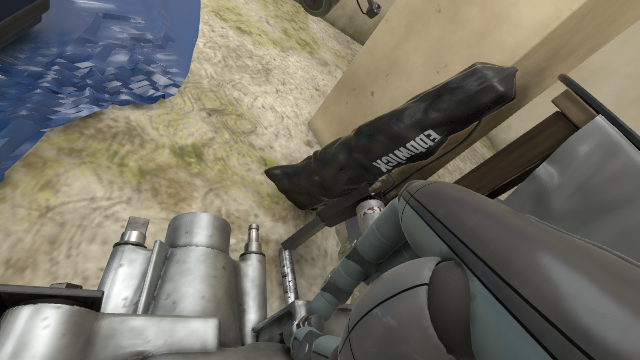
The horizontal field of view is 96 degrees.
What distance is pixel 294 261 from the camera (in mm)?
594

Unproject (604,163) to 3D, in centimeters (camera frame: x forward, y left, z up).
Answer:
(37.6, -37.0, 2.1)

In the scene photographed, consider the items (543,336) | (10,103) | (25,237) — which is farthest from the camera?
(10,103)

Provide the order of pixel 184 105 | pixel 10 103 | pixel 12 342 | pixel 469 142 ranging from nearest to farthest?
pixel 12 342 → pixel 10 103 → pixel 184 105 → pixel 469 142

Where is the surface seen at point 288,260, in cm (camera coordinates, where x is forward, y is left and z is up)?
(55.6, 6.1, -15.5)

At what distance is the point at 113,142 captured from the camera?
1.748ft

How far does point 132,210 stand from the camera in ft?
1.579

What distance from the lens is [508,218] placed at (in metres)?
0.083

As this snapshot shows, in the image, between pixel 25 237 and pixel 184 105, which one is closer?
pixel 25 237

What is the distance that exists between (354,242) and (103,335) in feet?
0.467

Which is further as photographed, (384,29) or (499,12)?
(384,29)

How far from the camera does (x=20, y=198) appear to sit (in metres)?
0.409

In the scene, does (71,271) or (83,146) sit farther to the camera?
(83,146)

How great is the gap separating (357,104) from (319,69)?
526 millimetres

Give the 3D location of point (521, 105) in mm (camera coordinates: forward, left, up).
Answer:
(767, -534, 197)

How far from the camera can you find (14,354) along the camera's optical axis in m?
0.122

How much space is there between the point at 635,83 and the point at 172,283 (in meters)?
2.179

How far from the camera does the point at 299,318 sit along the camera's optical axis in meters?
0.191

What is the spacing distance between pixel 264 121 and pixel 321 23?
1044 millimetres

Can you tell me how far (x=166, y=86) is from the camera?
677 mm

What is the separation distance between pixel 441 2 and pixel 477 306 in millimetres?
687

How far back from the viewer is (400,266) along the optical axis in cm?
9.4

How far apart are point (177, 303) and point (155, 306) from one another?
0.049 feet
